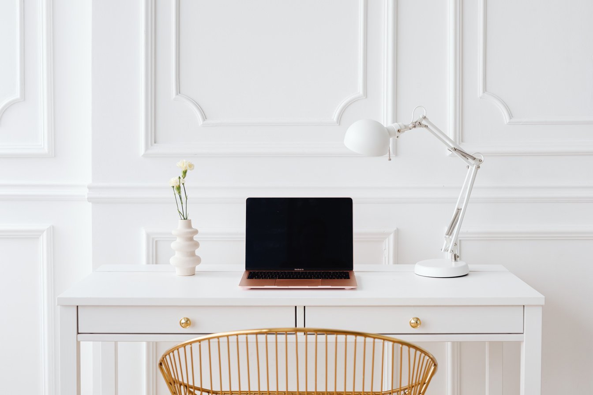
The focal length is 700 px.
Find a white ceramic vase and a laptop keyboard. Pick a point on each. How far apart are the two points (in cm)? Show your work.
White ceramic vase: at (185, 249), depth ≈ 195.6 cm
Laptop keyboard: at (298, 275), depth ≈ 194.5 cm
Difference across the image ≈ 32.6 cm
Depth difference = 195.6 - 194.5 = 1.1 cm
Distance = √(difference across the image² + depth difference²) = √(32.6² + 1.1²) = 32.6 cm
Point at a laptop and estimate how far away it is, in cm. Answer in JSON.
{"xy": [298, 243], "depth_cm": 199.2}
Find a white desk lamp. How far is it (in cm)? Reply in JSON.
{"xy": [379, 146], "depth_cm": 187.9}
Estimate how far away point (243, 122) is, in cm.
218.7
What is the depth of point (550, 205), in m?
2.195
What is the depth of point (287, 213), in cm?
200.1
